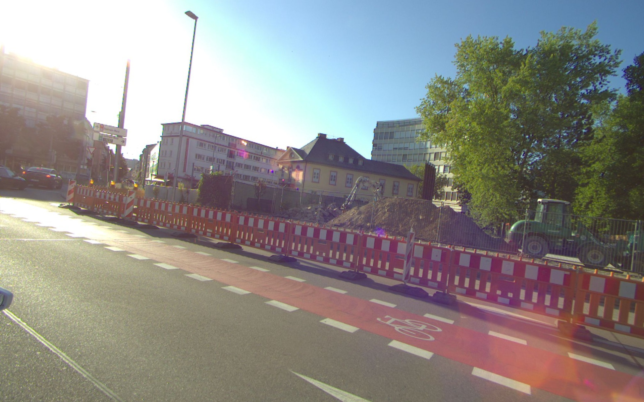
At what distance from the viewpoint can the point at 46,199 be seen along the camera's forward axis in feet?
62.1

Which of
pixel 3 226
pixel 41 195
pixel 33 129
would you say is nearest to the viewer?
pixel 3 226

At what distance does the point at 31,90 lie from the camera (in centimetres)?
6312

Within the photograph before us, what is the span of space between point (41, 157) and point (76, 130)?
9.20 metres

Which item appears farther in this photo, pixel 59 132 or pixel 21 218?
pixel 59 132

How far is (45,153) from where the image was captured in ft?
190

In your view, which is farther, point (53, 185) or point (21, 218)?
point (53, 185)

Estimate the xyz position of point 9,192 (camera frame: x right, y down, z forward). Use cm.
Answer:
(-1955, -105, 2058)

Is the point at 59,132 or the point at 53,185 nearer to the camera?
the point at 53,185

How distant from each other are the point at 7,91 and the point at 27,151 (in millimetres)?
9929

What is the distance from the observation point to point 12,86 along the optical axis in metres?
57.8

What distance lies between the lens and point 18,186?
75.1ft

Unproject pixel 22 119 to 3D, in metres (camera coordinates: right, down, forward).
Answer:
(-49.49, -14.30, 54.48)

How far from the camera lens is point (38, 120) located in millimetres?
60966

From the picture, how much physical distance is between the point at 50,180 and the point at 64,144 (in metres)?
40.7

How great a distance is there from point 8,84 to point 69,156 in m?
15.1

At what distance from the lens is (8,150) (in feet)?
187

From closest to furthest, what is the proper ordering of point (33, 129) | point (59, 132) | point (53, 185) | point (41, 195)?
point (41, 195)
point (53, 185)
point (33, 129)
point (59, 132)

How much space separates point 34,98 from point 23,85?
2.35 meters

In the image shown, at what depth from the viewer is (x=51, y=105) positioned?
62290mm

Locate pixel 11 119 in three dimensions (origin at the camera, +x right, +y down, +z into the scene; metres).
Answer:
(-52.00, -14.63, 55.19)

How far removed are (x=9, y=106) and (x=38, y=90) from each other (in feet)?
17.5

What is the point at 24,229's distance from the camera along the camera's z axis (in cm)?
864
